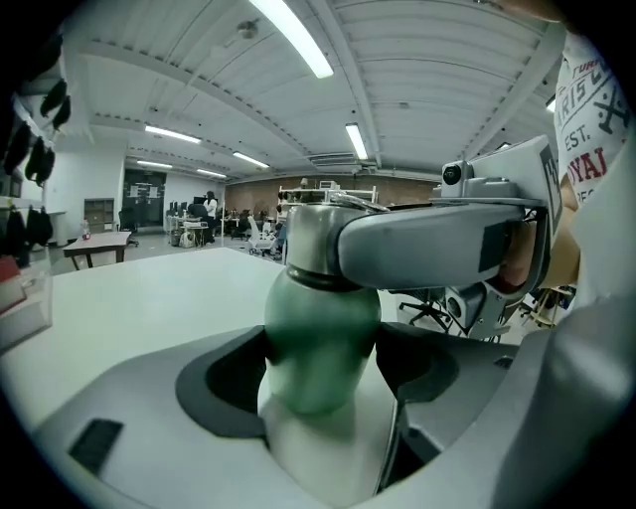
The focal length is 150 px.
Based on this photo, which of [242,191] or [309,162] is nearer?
[309,162]

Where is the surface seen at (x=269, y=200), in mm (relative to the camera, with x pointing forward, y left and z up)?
(4833, 1704, 1802)

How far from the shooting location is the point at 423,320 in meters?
1.407

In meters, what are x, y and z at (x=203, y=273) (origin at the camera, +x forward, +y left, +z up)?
(0.287, 0.262, -0.047)

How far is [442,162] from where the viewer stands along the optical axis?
275.4 centimetres

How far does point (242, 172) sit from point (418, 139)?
564.9 centimetres

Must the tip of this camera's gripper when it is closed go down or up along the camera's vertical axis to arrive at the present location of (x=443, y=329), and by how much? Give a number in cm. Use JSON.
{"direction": "down", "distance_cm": 76.6}

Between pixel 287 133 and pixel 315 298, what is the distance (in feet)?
13.098

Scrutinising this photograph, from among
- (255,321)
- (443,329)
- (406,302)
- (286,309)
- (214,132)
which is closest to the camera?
(286,309)

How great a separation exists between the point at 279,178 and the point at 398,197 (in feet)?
12.553

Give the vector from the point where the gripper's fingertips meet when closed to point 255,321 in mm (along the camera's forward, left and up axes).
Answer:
(79, 97, -42)

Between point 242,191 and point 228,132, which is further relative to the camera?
point 242,191

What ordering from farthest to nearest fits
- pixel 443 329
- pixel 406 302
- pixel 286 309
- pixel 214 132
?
pixel 214 132 > pixel 406 302 > pixel 443 329 > pixel 286 309

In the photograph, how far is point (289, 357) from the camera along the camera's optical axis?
9.0cm

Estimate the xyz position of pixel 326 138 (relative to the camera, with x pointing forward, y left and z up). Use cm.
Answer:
(298.5, -15.5, 265.2)

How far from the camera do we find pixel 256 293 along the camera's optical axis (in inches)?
10.25

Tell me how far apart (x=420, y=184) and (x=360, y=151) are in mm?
2050

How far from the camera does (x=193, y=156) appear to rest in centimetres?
345.4

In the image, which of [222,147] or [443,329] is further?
[222,147]

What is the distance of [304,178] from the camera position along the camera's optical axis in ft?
14.336

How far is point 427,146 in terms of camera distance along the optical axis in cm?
238.4

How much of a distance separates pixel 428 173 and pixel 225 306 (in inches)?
192.20

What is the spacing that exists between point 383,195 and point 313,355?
4474 mm

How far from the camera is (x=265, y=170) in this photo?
4.810 metres

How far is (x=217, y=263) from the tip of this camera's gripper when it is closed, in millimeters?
377

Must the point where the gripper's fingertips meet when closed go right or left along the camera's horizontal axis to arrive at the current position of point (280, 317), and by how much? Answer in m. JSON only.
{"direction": "left", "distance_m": 0.032}

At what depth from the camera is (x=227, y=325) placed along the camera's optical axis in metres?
0.167
